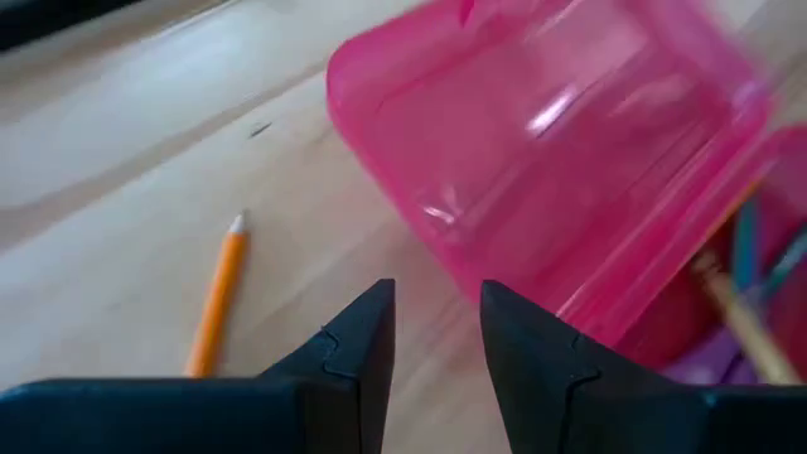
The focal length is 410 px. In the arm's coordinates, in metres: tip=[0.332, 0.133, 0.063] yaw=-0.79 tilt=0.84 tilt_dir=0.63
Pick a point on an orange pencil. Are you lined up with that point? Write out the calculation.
Orange pencil: pixel (217, 296)
Where the gripper would land if lowered vertically: (404, 349)
Offset right in the image ≈ -0.076 m
Offset up in the image ≈ 0.016 m
Image right, in the arm's axes = (cos(yaw), sin(yaw)) = (cos(-0.79), sin(-0.79)) = (0.704, -0.710)
Image up, in the arm's axes = (-sin(yaw), cos(yaw)) = (0.710, 0.704)
Move = offset right × image right + offset up × image up = -0.076 × (0.704, -0.710) + 0.016 × (0.710, 0.704) = (-0.042, 0.065) m
New position = tip + move = (0.332, 0.133) + (-0.042, 0.065) = (0.290, 0.198) m
Length of the move = √((-0.042)² + 0.065²) = 0.077 m
Lined up (within 0.02 m)? 0.077 ≥ 0.02, so no
